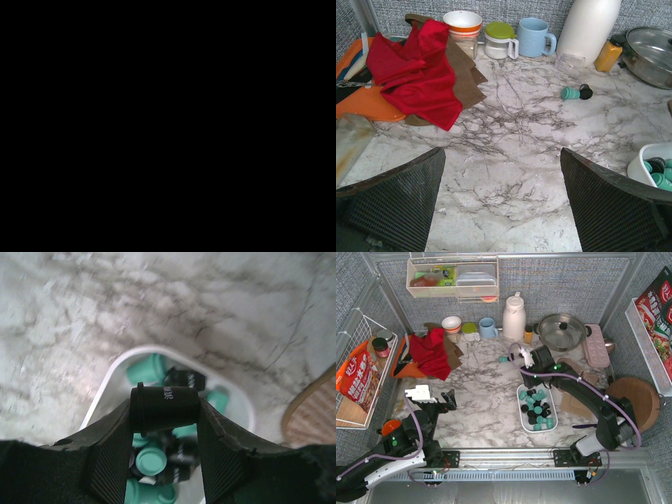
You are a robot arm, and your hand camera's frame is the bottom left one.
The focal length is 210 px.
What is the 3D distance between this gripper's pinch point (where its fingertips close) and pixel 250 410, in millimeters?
105

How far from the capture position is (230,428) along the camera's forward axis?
0.091 meters

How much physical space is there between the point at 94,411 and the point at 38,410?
13.0 centimetres

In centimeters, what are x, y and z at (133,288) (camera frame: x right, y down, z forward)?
(-4.3, -10.8, 24.6)

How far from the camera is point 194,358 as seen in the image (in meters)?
0.263

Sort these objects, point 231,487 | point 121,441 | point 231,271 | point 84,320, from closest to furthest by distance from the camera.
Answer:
point 231,487
point 121,441
point 231,271
point 84,320

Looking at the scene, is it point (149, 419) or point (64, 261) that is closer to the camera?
point (149, 419)

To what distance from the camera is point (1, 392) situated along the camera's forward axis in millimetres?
287

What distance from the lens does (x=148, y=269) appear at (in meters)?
0.241

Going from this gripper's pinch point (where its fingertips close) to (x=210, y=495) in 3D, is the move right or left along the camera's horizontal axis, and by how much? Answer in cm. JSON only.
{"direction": "right", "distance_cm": 2.6}

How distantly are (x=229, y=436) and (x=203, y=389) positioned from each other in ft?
0.543

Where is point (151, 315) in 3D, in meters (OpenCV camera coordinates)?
(-0.022, -0.079, 0.253)

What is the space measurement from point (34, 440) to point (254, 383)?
0.324 meters

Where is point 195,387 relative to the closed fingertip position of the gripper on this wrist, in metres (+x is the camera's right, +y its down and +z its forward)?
(0.036, -0.009, 0.090)

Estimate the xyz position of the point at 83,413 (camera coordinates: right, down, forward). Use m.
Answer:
(-0.121, 0.049, 0.288)

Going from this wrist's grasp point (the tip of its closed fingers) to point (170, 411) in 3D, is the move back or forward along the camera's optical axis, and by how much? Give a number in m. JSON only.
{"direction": "back", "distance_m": 0.023}

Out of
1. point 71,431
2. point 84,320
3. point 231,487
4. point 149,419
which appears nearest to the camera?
point 231,487

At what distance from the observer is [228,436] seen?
3.22 inches

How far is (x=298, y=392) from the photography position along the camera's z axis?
0.878 ft

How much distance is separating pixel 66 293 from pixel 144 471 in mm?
238

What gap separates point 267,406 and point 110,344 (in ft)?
0.727

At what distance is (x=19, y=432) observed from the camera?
11.84 inches

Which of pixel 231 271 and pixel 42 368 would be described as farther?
pixel 42 368

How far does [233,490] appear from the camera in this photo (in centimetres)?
6.8

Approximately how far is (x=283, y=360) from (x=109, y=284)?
0.235m

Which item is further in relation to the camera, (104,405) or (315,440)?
(315,440)

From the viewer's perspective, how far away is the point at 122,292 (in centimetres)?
24.8
